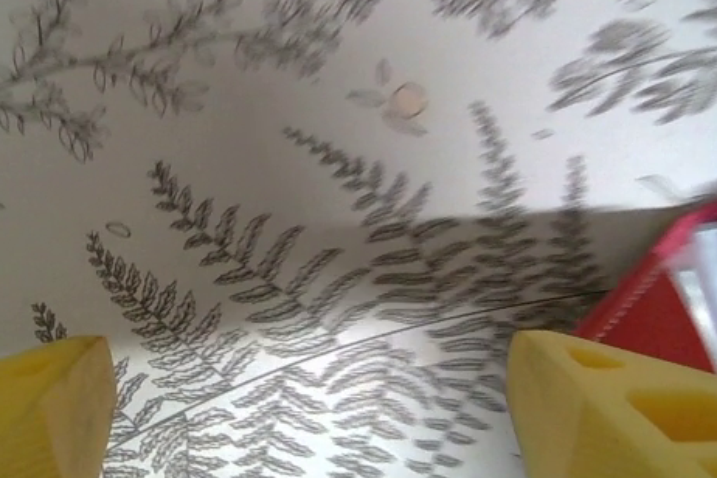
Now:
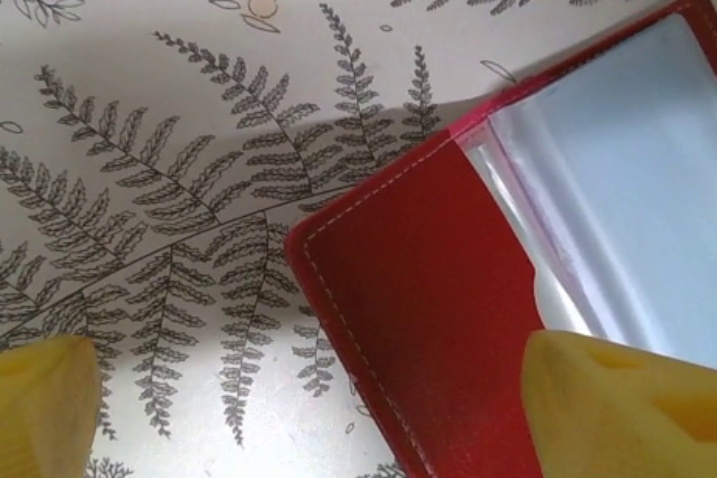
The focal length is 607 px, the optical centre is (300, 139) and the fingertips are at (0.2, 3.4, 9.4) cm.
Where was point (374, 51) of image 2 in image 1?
[526, 161]
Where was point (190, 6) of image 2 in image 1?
[326, 100]
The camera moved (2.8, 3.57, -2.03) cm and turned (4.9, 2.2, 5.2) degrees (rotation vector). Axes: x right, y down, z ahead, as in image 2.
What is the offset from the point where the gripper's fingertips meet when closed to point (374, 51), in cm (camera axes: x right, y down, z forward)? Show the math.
Match in image 1: (526, 161)
Lens distortion: small
Corrected for the turn = (526, 161) rotated by (-4.9, -2.2, -5.2) degrees = (504, 193)
Shift in y = 193 - 51 = 142 px
Pixels from centre = 193 - 139 = 54 px
Depth = (focal length · move down - pixels from centre · move ahead) / shift = (607 · 3.57 - 54 · (-2.03)) / 142 = (2166.99 - (-109.62)) / 142 = 2276.61 / 142 = 16.0 cm
Right of the camera = (x - centre x) · depth / focal length = (374 - 300) · 16.0 / 607 = 2.0 cm
Down from the camera = (y - centre y) · depth / focal length = (51 - 139) · 16.0 / 607 = -2.3 cm
From the fingertips = (right, down, depth) - fingertips = (2.0, -2.3, 16.0) - (0.2, 3.4, 9.4) = (1.8, -5.7, 6.6) cm
Between the fingers? no
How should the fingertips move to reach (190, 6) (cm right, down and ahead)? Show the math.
Match in image 1: (326, 100)
Lens distortion: small
Corrected for the turn = (326, 100) rotated by (-4.9, -2.2, -5.2) degrees = (301, 151)
Shift in y = 151 - 6 = 145 px
Pixels from centre = 151 - 139 = 12 px
Depth = (focal length · move down - pixels from centre · move ahead) / shift = (607 · 3.57 - 12 · (-2.03)) / 145 = (2166.99 - (-24.36)) / 145 = 2191.35 / 145 = 15.1 cm
Right of the camera = (x - centre x) · depth / focal length = (190 - 300) · 15.1 / 607 = -2.7 cm
Down from the camera = (y - centre y) · depth / focal length = (6 - 139) · 15.1 / 607 = -3.3 cm
From the fingertips = (right, down, depth) - fingertips = (-2.7, -3.3, 15.1) - (0.2, 3.4, 9.4) = (-2.9, -6.7, 5.7) cm
Between the fingers? no
